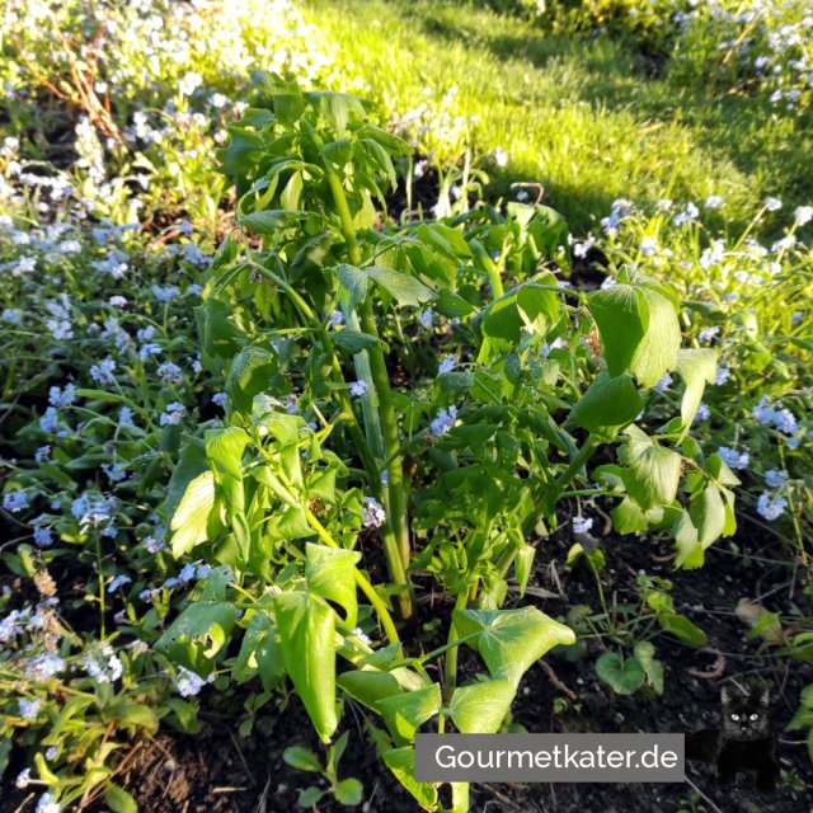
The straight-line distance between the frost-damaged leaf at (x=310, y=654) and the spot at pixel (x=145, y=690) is 40.5 cm.
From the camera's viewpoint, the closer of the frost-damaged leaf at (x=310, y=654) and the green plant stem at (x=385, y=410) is the frost-damaged leaf.
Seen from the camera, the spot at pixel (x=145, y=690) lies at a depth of 104.0 cm.
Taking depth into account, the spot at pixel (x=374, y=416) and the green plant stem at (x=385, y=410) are 4.0 cm apart.
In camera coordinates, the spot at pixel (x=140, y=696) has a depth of 104.7 cm.
